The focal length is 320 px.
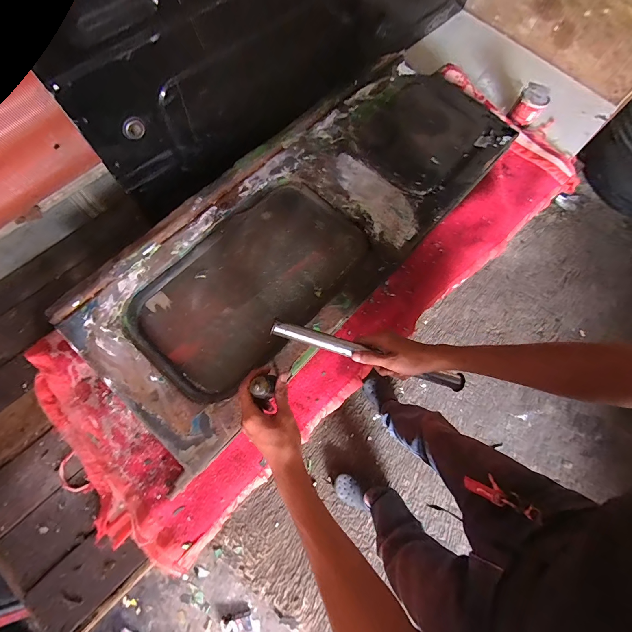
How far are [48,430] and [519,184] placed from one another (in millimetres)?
1145

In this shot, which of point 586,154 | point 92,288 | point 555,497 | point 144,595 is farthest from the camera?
point 586,154

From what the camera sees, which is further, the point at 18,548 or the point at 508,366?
the point at 18,548

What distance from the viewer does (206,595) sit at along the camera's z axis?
1.109m

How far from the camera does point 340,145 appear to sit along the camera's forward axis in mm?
709

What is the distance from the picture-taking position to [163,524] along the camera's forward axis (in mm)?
535

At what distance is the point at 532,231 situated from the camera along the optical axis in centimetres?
151.6

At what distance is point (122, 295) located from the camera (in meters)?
0.577

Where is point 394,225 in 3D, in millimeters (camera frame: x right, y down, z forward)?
(162, -186, 658)

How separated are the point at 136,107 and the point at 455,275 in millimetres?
680

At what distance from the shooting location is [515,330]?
1.353m

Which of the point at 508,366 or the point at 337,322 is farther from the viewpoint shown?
the point at 337,322

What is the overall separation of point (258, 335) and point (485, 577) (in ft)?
1.664

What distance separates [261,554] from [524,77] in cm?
177.0

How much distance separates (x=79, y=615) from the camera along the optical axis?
1.671ft

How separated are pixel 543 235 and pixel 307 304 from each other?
1449 millimetres

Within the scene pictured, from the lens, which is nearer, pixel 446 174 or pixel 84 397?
pixel 84 397

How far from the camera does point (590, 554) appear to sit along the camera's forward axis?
0.339 m

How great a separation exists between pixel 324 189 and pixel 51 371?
2.022 feet

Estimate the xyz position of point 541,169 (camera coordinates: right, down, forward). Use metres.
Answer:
(0.559, -0.363, 0.791)

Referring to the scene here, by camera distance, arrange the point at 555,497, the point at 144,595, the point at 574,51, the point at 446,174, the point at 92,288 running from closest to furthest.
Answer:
the point at 555,497 → the point at 92,288 → the point at 446,174 → the point at 574,51 → the point at 144,595

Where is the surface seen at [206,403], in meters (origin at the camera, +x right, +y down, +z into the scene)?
(-0.185, 0.147, 0.537)

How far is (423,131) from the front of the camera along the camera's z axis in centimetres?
74.5
